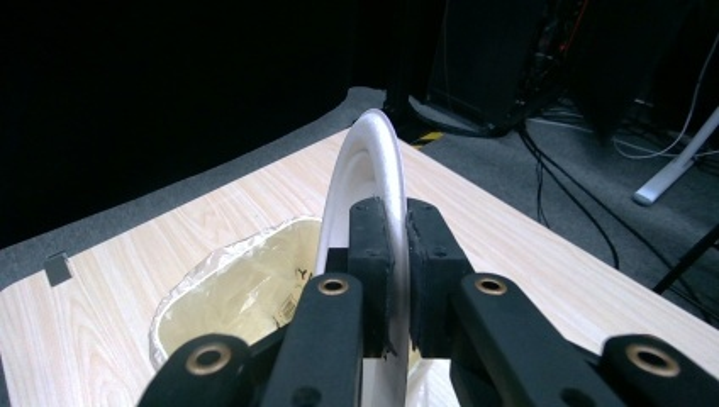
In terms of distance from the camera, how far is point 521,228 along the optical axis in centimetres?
51.9

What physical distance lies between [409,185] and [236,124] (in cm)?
96.9

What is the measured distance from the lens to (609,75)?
5.372 feet

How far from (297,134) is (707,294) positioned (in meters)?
1.590

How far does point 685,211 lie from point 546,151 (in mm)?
573

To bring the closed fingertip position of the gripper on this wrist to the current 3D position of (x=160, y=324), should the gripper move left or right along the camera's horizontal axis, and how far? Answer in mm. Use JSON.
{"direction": "left", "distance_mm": 144}

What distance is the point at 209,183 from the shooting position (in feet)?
4.613

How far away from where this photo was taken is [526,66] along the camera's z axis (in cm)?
167.2

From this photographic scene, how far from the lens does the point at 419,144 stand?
1.751 metres

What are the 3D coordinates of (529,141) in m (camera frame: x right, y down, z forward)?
(0.836, -0.306, 1.782)

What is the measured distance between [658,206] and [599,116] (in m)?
0.489

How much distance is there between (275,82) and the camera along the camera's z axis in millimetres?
1373

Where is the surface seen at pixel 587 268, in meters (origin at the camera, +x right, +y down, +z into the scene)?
(0.295, 0.083, 0.470)

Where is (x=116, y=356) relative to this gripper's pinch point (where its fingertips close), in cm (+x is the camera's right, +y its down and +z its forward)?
(-25.9, 14.9, 26.5)

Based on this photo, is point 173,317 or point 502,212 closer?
point 173,317

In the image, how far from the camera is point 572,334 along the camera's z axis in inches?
15.90

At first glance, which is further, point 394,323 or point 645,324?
point 645,324

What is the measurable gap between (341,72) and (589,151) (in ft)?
4.044

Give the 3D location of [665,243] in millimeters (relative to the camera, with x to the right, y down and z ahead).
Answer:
(1131, 143, 1342)

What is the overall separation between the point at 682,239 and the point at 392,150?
1728 millimetres

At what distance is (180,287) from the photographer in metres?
0.270

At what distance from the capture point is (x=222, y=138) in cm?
133.6

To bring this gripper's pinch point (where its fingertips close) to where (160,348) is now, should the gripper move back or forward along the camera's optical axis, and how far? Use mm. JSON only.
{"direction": "forward", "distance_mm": 125}

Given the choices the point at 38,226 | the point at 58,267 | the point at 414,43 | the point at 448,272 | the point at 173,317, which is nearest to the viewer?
the point at 448,272

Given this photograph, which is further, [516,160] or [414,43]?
[516,160]

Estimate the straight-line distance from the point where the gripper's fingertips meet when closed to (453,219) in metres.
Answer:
0.436

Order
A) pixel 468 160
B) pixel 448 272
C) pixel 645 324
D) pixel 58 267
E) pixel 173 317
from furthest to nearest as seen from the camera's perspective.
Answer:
pixel 468 160, pixel 58 267, pixel 645 324, pixel 173 317, pixel 448 272
